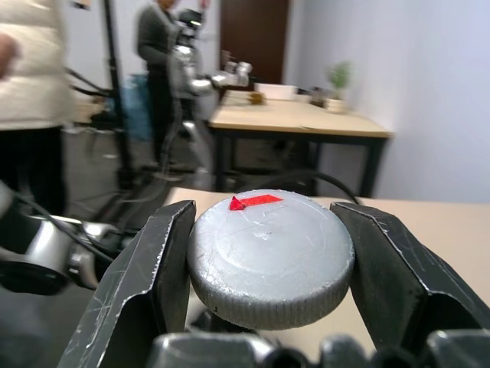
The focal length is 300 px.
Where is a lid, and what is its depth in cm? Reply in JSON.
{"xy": [269, 257], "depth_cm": 8.1}
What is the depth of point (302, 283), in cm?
7.2
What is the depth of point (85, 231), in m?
0.324
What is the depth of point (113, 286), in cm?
6.1
